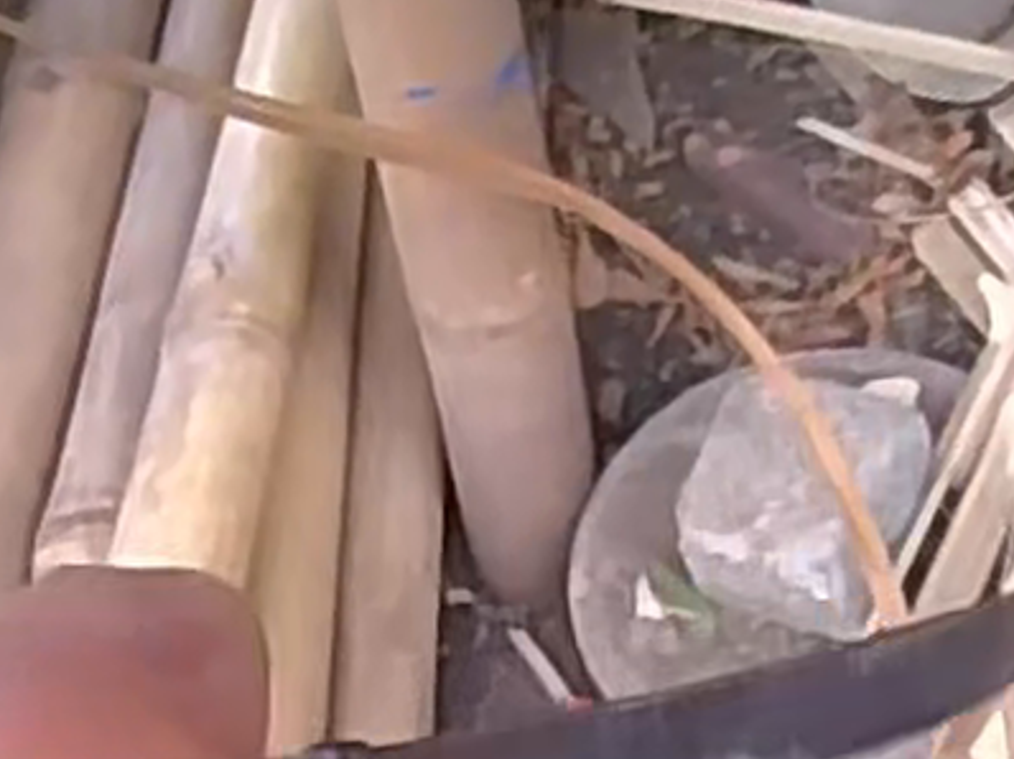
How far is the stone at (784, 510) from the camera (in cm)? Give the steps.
Edges: (816, 378), (816, 637)
Actual size ≈ 12.6 cm
Size in the image = 637 − 378 = 259 px
Focal length ≈ 1970 px
Distance from the camera = focal length × actual size ÷ size in the image = 1970 × 12.6 ÷ 259 = 95.8 cm
